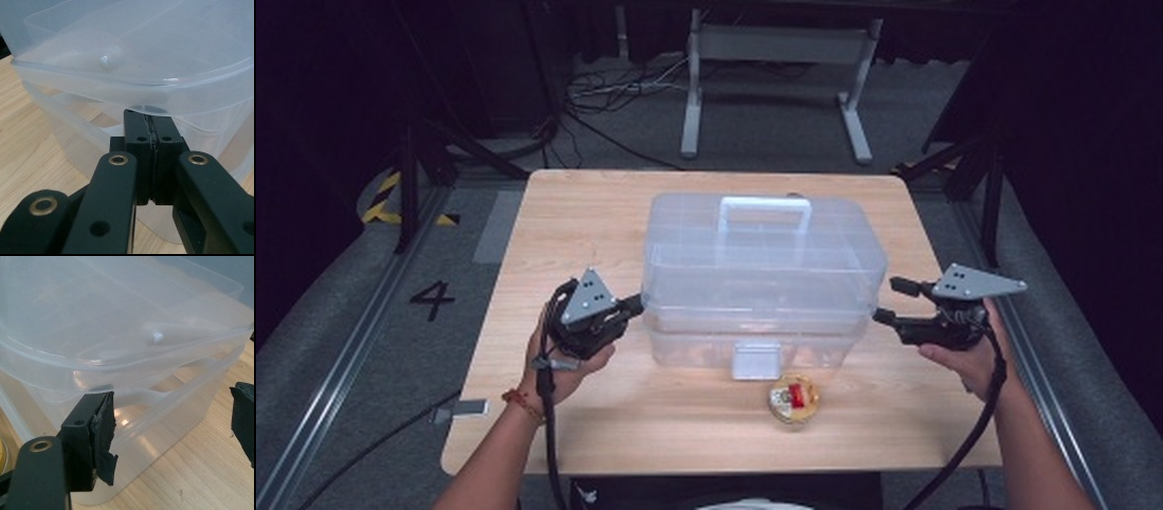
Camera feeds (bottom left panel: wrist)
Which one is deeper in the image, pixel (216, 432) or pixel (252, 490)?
Pixel (216, 432)

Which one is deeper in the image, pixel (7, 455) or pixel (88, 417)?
Pixel (7, 455)

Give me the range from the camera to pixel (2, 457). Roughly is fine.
20 cm

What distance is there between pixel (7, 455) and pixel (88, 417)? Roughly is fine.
17 cm

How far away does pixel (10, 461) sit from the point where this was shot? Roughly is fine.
22 cm

